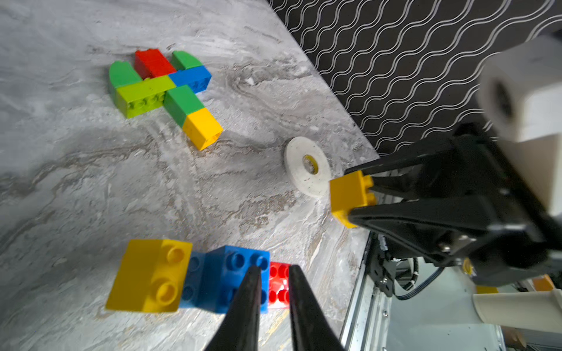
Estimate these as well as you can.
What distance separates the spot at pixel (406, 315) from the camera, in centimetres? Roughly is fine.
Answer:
That's 38 cm.
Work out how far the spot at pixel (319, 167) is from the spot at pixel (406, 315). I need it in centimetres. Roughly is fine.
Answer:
Around 32 cm, point to point.
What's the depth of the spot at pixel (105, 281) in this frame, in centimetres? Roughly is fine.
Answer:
The spot at pixel (105, 281) sits about 18 cm away.
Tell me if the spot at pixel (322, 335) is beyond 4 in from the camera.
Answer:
no
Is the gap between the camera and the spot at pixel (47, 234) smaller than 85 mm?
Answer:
no
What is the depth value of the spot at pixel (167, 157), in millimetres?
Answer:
Its depth is about 250 mm.
